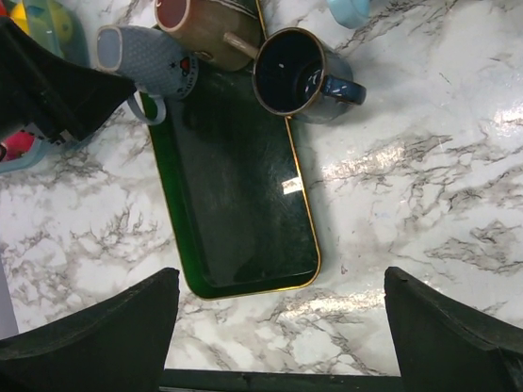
**Scanning the gripper right-to-left across the camera view, does it line up with the brown cup seen at (200,24) after or before crossing where it is now?
Options: after | before**
after

**Using column numbers that increase to the right, is the column of the brown cup seen at (200,24) the smaller number compared with the navy mug seen at (304,82)?
Options: no | yes**
yes

